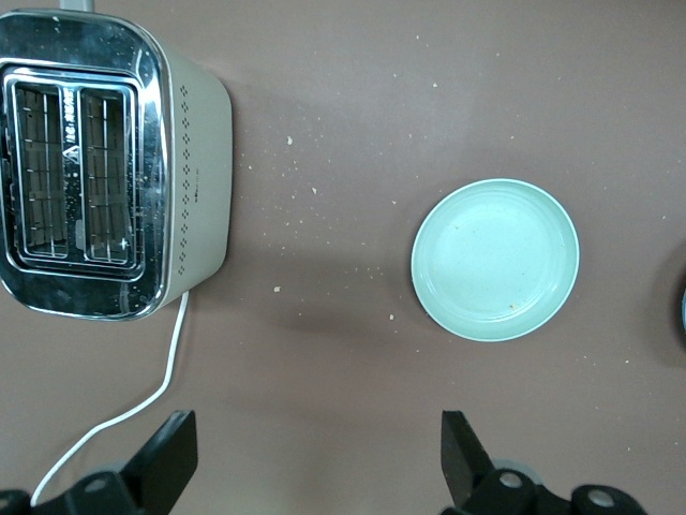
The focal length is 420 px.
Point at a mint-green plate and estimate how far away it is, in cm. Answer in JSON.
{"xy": [496, 249], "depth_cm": 50.9}
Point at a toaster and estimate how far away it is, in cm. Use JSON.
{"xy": [115, 165], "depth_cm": 37.8}
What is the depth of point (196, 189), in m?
0.393
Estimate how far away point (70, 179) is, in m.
0.334
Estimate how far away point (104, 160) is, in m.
0.363
